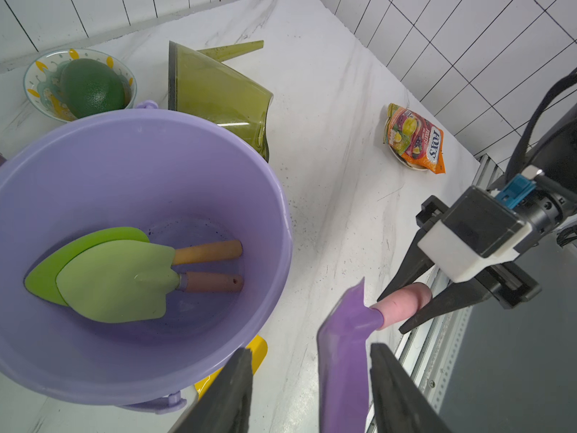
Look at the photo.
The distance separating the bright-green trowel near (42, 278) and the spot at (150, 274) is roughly 79 millimetres.
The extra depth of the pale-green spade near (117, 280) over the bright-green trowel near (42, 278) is 41 millimetres.
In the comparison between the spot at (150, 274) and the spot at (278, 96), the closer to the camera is the spot at (150, 274).
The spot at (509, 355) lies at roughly 449 millimetres from the camera.
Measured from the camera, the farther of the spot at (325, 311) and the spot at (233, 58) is the spot at (233, 58).
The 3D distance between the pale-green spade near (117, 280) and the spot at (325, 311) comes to 277 millimetres.
